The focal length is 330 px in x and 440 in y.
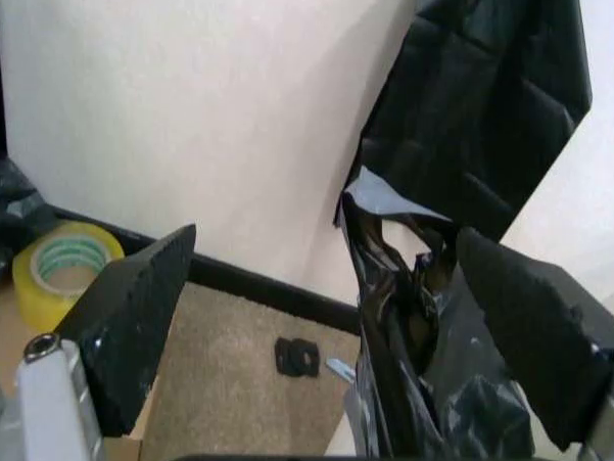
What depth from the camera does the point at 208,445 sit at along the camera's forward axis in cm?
45.1

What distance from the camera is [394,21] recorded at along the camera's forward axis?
450 mm

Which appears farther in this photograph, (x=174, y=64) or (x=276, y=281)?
(x=276, y=281)

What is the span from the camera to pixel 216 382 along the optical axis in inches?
20.16

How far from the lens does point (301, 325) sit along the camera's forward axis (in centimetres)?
66.0

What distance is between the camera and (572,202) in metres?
0.600

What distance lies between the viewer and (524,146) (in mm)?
472

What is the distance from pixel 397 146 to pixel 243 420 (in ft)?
1.259

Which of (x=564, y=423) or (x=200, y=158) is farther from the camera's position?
(x=200, y=158)

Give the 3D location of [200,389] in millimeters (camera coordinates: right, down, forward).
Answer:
(-161, 181, 495)

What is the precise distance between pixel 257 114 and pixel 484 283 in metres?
0.426

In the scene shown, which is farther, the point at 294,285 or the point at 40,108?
the point at 294,285

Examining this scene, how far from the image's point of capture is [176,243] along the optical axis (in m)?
0.109

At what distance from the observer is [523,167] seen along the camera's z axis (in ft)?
1.576

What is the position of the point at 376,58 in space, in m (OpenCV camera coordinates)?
(0.098, -0.181, 0.469)

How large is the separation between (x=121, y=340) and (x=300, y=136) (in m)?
0.451

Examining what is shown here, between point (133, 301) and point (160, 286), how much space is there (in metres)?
0.013

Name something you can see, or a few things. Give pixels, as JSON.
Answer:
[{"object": "bag", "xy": [407, 338]}]
